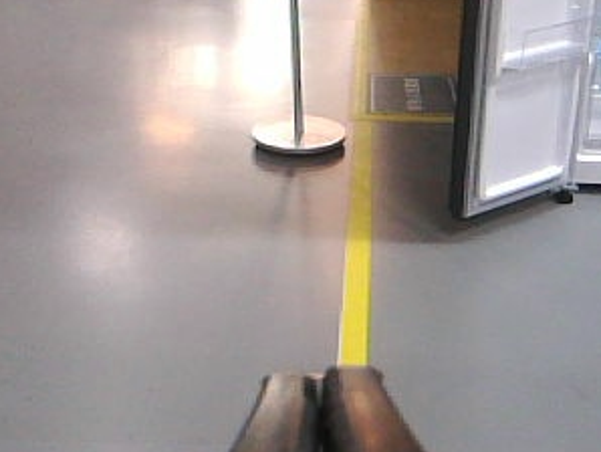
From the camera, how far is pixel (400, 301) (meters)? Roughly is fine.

It's about 2.00 meters away.

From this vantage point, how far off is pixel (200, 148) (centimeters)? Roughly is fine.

Approximately 282 centimeters.

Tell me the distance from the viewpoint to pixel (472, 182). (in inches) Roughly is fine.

Pixel (472, 182) sits about 87 inches away.

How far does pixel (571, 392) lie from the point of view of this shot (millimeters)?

Roughly 1715 millimeters from the viewpoint.

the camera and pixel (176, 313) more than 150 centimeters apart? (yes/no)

yes

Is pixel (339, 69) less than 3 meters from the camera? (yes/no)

no

